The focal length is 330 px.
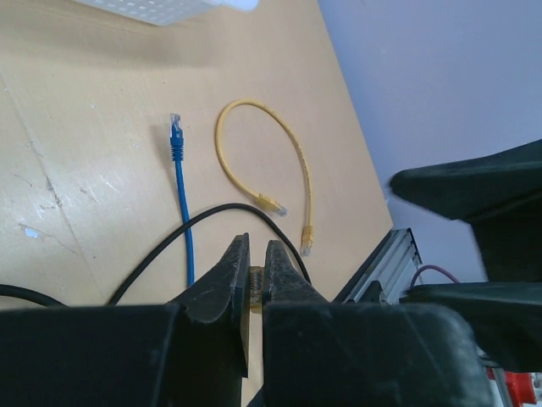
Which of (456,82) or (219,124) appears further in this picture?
(456,82)

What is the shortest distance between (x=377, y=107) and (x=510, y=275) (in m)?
0.583

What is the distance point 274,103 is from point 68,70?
0.270 meters

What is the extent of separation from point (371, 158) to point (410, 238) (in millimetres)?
208

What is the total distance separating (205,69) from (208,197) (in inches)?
6.02

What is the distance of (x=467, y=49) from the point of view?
57.7 centimetres

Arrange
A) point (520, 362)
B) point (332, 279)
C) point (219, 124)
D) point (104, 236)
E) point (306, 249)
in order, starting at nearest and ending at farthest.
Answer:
point (520, 362) → point (104, 236) → point (219, 124) → point (306, 249) → point (332, 279)

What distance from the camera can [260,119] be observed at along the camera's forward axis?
0.438m

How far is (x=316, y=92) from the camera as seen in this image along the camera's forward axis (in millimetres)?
578

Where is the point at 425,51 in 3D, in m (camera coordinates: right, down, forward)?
(0.284, -0.293, 0.613)

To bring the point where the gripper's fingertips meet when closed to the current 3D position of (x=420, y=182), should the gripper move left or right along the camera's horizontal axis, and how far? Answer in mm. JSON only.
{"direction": "right", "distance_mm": 75}

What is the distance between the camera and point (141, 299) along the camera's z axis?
0.271 m

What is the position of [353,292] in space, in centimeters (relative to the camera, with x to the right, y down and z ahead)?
(12.7, 13.4, 52.4)

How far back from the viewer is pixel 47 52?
0.252 m

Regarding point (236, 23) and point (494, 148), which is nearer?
point (236, 23)

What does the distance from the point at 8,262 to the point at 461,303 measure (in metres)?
0.256

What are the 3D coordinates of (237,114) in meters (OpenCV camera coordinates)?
(-0.044, -0.114, 0.406)

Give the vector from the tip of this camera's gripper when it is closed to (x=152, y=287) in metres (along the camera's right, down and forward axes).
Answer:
(-0.097, 0.051, 0.132)

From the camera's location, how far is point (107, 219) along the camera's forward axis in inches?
10.36

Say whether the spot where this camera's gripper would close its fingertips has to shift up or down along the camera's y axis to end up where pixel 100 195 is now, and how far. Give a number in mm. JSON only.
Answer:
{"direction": "up", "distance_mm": 27}

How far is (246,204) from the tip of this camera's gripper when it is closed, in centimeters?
23.3

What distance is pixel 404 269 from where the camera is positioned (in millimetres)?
708

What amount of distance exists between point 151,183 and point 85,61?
0.371 ft

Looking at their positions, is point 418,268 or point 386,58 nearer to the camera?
point 386,58

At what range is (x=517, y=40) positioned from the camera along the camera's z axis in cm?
53.8

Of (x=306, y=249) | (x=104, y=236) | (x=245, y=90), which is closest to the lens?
(x=104, y=236)

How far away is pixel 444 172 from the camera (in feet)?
0.494
